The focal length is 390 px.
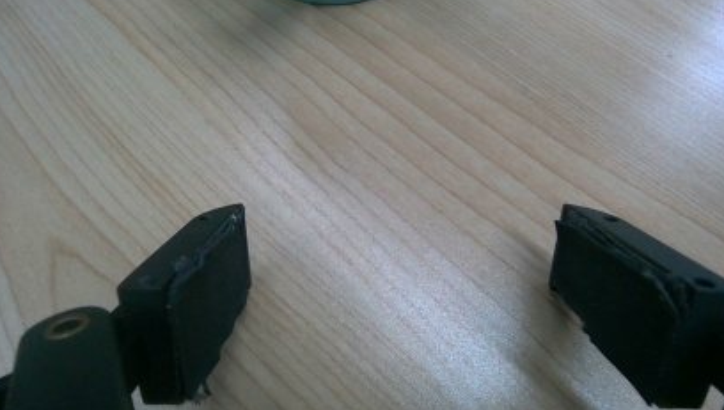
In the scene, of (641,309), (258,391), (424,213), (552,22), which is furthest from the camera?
(552,22)

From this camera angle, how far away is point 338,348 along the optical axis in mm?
95

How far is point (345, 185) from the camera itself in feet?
0.383

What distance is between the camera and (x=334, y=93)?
134mm

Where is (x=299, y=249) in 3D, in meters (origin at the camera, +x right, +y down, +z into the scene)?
(-0.017, 0.012, 0.107)

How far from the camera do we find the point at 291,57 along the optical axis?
143mm

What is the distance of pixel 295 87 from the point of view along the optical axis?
136 millimetres

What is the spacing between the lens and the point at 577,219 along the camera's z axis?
0.078 metres

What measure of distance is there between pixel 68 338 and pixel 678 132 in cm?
16.7

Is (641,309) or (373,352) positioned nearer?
(641,309)

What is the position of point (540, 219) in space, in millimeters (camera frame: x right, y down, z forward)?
(51, 4, 110)

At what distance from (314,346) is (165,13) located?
0.480 ft

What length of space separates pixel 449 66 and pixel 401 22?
3.0cm

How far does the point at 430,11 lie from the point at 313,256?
112mm

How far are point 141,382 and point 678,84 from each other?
17.9 centimetres

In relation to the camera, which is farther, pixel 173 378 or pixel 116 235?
pixel 116 235

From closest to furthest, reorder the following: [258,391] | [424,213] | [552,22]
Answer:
1. [258,391]
2. [424,213]
3. [552,22]

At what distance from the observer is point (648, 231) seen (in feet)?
0.354

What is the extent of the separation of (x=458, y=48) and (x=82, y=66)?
14.0 centimetres

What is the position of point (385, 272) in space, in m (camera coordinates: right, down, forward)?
(0.006, 0.018, 0.104)

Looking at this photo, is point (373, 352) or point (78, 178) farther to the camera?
point (78, 178)

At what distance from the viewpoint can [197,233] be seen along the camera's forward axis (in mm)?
76

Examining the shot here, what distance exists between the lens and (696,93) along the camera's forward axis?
0.132m
